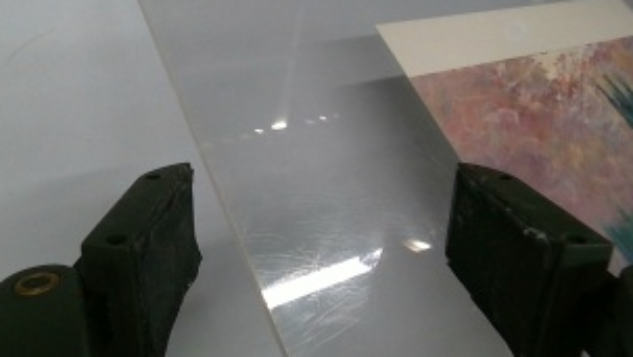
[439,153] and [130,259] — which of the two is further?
[439,153]

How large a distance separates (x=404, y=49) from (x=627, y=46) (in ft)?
0.34

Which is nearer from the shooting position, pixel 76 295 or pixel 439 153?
pixel 76 295

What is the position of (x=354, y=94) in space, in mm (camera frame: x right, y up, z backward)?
(13, 30, -165)

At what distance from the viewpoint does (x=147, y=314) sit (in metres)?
0.07

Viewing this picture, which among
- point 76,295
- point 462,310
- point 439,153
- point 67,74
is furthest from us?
point 439,153

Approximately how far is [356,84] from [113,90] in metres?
0.08

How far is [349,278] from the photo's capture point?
0.14 m

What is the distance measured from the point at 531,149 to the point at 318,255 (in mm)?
70

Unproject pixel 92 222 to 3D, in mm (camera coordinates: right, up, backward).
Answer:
(-60, -12, -117)

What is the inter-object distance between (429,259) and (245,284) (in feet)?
0.21

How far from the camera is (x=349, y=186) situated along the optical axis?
5.96 inches

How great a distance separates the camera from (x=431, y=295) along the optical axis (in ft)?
0.49

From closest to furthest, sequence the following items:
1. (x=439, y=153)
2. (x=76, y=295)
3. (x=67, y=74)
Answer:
(x=76, y=295)
(x=67, y=74)
(x=439, y=153)

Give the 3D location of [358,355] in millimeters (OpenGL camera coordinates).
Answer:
(12, -52, -132)

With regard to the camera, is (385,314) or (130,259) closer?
(130,259)

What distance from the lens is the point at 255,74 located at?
6.01 inches

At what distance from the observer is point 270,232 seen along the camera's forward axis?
0.14 m

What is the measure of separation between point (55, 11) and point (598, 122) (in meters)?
0.17

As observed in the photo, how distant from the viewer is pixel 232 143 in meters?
0.14

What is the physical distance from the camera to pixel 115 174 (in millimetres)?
123

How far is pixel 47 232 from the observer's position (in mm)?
111

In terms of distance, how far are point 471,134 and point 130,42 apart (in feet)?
0.35
